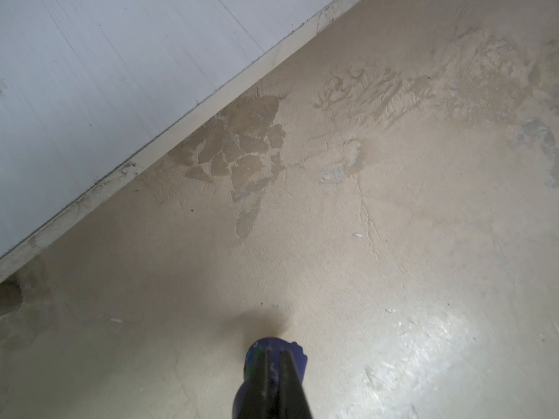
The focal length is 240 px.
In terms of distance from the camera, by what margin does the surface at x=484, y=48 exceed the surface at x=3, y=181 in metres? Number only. 0.08
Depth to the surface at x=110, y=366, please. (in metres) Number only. 0.17
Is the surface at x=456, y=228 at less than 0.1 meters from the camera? No.
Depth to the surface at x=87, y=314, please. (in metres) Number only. 0.18
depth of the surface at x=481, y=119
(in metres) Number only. 0.20
